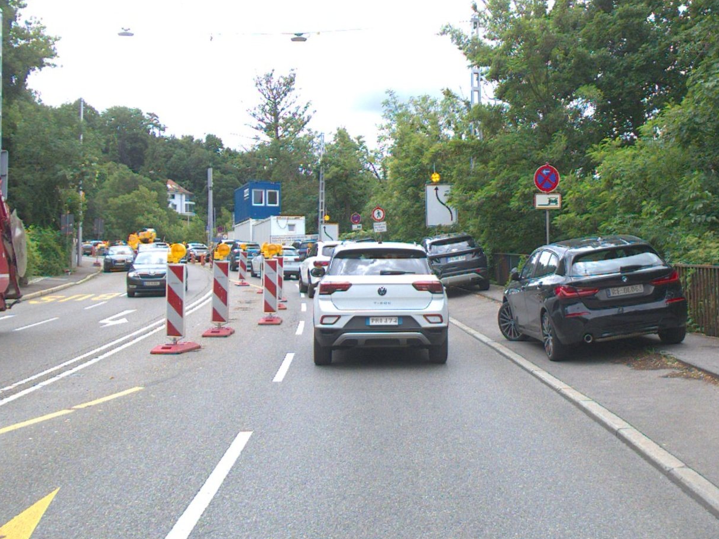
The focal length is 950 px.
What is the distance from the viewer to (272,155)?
77870mm

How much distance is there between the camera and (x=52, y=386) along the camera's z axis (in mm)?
11121

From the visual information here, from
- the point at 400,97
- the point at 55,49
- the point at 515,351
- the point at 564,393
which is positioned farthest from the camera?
the point at 55,49

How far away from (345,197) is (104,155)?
22.6m

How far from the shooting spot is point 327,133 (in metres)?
66.9

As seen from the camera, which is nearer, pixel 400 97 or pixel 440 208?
pixel 440 208

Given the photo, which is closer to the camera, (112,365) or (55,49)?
(112,365)

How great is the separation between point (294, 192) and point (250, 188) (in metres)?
3.42

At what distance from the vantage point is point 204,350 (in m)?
14.7

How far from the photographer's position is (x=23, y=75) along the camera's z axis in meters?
54.8

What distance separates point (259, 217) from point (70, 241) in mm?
26439

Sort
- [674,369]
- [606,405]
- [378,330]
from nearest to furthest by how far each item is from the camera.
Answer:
[606,405], [674,369], [378,330]

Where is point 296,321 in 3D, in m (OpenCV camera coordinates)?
(-1.31, 1.03, 20.21)

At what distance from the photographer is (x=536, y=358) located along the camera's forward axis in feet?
40.8

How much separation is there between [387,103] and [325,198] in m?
19.6

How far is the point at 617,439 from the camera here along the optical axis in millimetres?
7408

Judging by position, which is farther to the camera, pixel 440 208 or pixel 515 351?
pixel 440 208

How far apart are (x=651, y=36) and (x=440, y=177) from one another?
53.4ft

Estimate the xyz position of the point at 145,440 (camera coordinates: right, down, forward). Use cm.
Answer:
(-173, 132, 796)

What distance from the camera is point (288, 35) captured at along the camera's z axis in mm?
33688

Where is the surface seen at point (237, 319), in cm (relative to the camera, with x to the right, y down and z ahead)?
(-261, 102, 2086)

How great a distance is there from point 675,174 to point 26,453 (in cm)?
1374

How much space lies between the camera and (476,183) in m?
30.5
